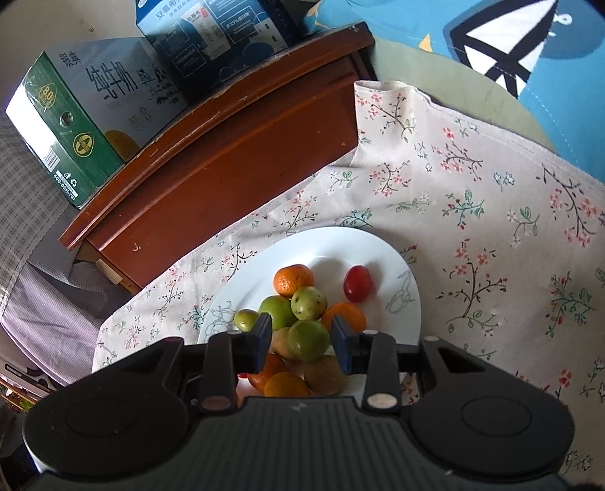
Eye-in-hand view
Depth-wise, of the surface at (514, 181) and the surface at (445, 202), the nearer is the surface at (514, 181).
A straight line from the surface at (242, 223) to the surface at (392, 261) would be 217 millimeters long.
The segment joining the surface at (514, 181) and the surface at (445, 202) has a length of 81 millimeters.
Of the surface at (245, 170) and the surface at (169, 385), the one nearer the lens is the surface at (169, 385).
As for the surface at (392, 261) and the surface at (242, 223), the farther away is the surface at (242, 223).
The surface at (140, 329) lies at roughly 351 millimeters from the camera.
